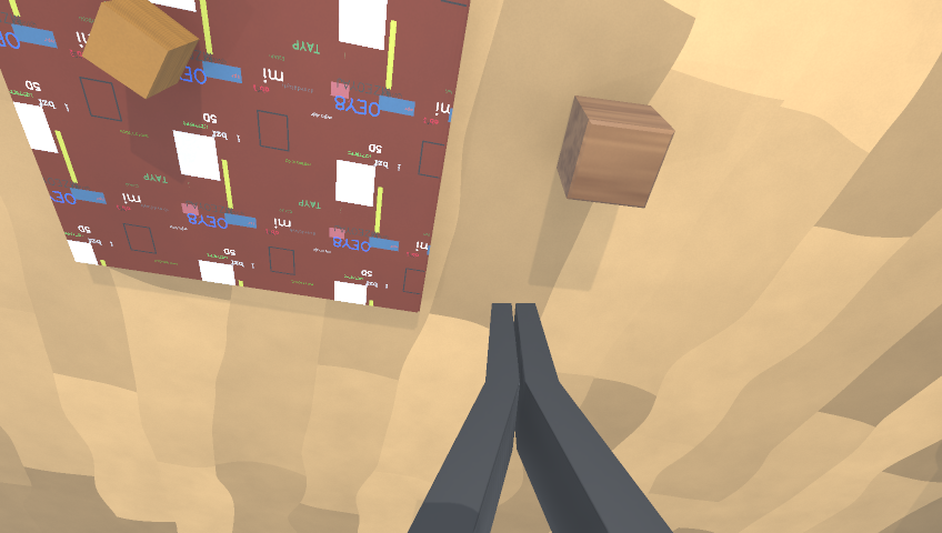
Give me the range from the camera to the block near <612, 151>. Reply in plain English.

The distance from the camera to the block near <612, 151> is 17 cm.

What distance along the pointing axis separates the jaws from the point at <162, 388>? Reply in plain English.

Along the gripper's pointing direction, the point at <162, 388> lies ahead of the fingertips by 11 cm.

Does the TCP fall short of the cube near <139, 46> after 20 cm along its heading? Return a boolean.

False

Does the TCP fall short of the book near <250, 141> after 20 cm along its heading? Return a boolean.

False

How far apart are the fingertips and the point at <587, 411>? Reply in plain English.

From the end effector fingertips to the point at <587, 411> it is 22 cm.

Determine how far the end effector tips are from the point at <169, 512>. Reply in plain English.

The point at <169, 512> is located 44 cm from the end effector's fingertips.

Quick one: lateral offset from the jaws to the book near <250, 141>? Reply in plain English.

The side-to-side move that centers the gripper on the book near <250, 141> is 10 cm left.

